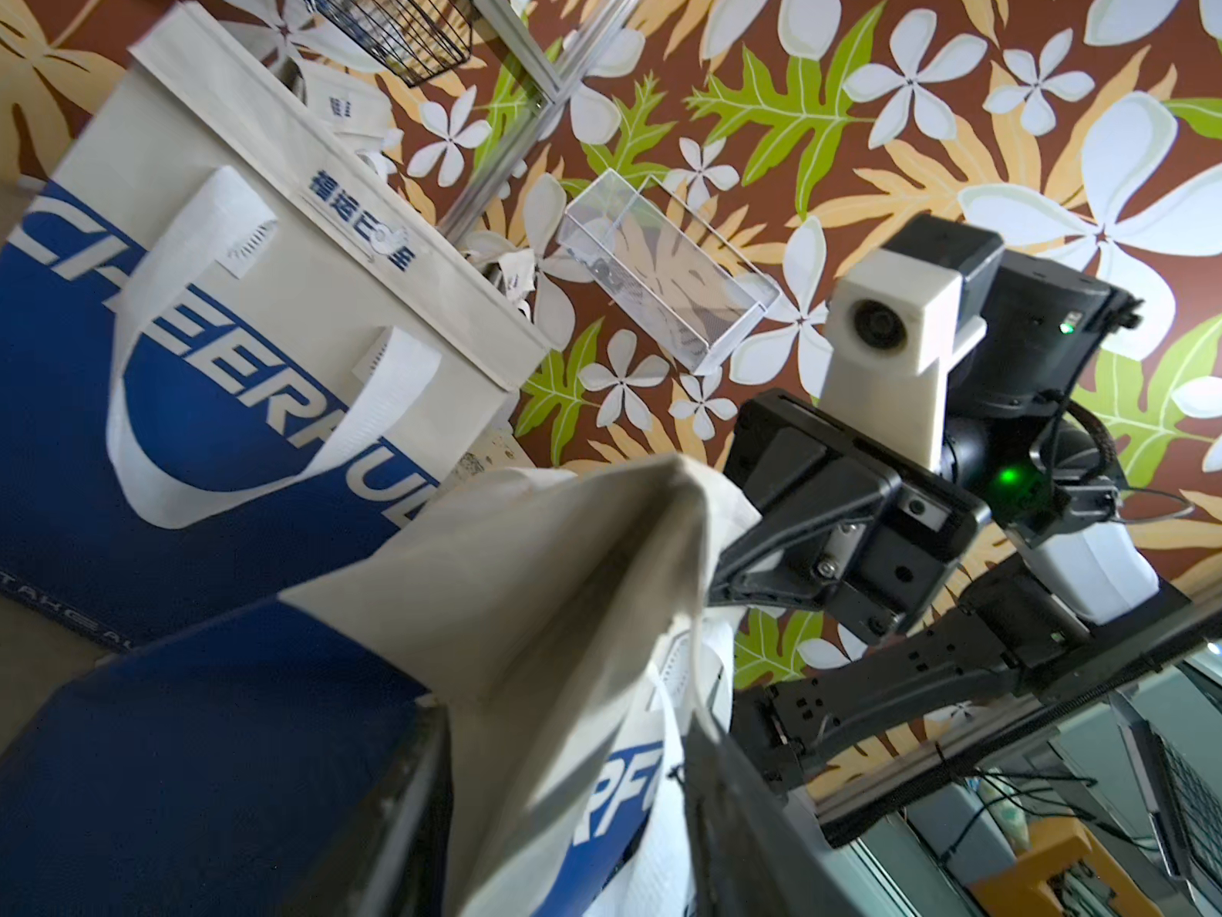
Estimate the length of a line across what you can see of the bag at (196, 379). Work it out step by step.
True size ≈ 26.7 cm
Opposite edges: (20, 601), (365, 167)
Size in the image = √((365 − 20)² + (601 − 167)²) = 554 px
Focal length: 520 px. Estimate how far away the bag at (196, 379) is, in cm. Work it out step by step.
Depth = focal length × true size / size in the image = 520 × 26.7 / 554 = 25.1 cm
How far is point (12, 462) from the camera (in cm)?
23.6
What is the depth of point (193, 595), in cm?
27.0
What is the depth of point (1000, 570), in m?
0.468
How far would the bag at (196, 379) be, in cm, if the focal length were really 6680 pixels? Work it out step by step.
Depth = focal length × true size / size in the image = 6680 × 26.7 / 554 = 321.9 cm
